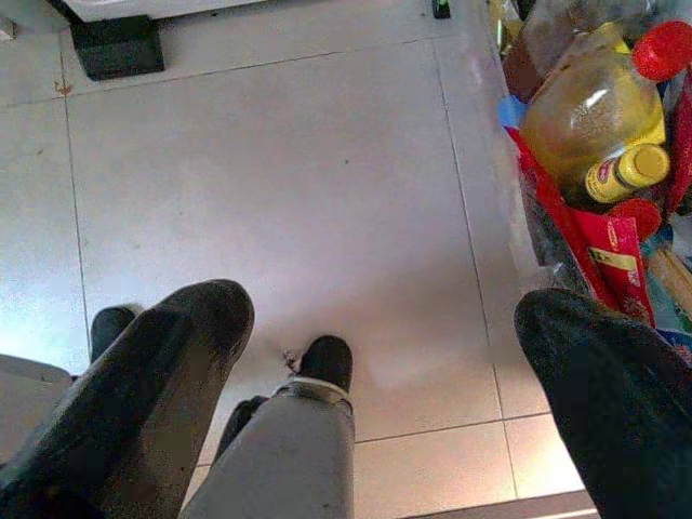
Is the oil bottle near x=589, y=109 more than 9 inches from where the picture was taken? yep
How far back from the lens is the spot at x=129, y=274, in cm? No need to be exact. 66 centimetres
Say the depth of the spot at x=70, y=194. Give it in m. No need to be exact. 0.68 metres
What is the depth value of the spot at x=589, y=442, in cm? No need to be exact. 8 centimetres
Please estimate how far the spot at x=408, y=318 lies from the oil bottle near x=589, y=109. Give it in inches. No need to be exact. 16 inches
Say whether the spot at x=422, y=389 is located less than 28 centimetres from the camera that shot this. nope
